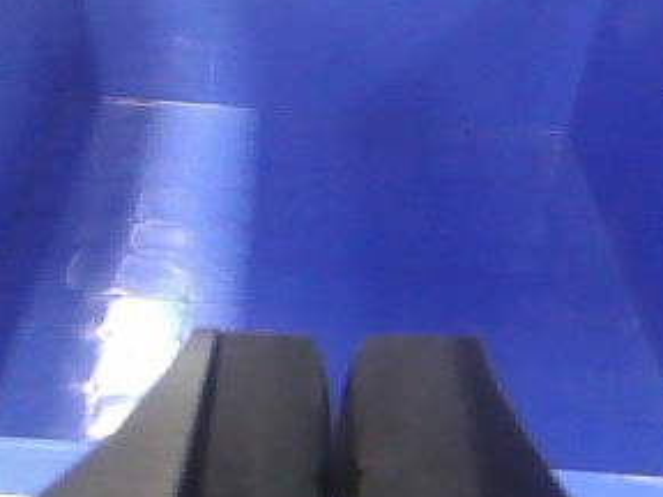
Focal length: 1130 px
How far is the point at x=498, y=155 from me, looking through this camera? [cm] 66.0 cm.
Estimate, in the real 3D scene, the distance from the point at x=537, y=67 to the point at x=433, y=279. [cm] 17.7 cm.
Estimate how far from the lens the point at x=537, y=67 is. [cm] 66.7 cm.
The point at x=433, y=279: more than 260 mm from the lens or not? Yes.
